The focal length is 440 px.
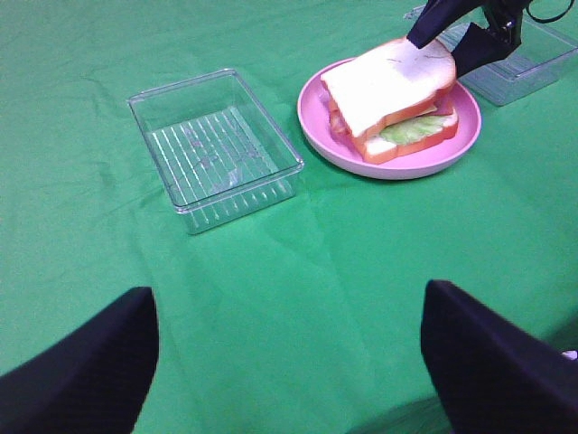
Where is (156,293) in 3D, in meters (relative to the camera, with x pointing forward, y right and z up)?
(0.400, -0.117, -0.086)

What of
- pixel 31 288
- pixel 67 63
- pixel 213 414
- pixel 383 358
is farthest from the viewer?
pixel 67 63

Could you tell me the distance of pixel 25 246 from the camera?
1.429ft

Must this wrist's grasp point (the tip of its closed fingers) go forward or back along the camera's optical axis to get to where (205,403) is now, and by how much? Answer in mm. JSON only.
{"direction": "forward", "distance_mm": 219}

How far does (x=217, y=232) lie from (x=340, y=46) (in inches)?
14.71

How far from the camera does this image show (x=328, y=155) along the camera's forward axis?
48.5 cm

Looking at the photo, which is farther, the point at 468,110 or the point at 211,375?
the point at 468,110

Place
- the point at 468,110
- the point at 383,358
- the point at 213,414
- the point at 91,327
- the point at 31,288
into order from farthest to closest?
the point at 468,110 → the point at 31,288 → the point at 383,358 → the point at 213,414 → the point at 91,327

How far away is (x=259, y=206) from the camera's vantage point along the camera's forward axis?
1.519 ft

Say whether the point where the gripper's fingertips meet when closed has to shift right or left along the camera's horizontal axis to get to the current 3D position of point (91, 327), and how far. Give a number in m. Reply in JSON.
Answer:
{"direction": "left", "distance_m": 0.040}

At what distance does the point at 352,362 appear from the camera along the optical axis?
0.360 meters

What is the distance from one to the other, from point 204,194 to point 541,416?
427 millimetres

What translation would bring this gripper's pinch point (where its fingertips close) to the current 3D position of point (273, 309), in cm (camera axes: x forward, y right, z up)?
(26.8, -1.2, -6.6)

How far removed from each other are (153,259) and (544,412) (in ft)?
1.289

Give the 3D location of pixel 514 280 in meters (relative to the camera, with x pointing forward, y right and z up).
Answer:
(0.408, 0.206, -0.076)

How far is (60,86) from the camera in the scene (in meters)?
0.607

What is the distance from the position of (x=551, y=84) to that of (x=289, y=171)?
0.406 m

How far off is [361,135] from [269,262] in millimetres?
174

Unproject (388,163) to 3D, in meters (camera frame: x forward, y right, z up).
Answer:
(0.499, 0.114, 0.038)

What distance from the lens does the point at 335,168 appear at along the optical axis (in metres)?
0.501

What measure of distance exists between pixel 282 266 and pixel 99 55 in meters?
0.449

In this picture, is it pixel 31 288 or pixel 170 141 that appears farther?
pixel 170 141

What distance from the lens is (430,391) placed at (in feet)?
1.133

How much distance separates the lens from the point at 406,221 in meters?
0.452

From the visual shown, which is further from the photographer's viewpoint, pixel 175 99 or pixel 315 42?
pixel 315 42

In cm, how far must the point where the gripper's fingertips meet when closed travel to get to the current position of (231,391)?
25.7

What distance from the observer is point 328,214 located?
18.01 inches
